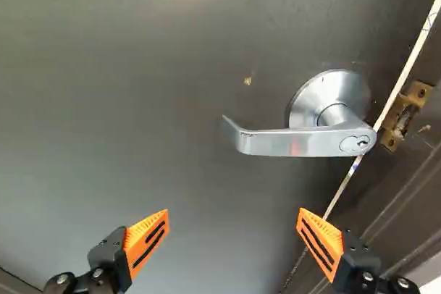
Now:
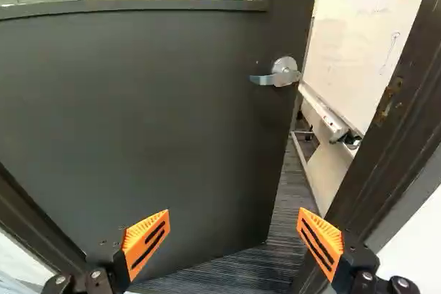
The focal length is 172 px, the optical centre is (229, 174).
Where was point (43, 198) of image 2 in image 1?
out of view
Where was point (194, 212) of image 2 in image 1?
hidden
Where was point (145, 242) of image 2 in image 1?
on the gripper
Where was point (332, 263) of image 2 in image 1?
on the gripper
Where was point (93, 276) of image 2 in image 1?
on the gripper
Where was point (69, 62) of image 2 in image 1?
out of view
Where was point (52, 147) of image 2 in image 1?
out of view
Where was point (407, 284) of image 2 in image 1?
on the gripper
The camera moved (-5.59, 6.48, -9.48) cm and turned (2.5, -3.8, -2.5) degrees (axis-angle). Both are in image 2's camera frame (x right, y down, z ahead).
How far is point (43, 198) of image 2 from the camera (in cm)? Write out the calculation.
In image 1: out of view, so can't triangulate
Depth ≈ 51.6 cm
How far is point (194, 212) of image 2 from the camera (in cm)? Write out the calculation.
In image 1: hidden, so can't triangulate
Depth ≈ 75.6 cm
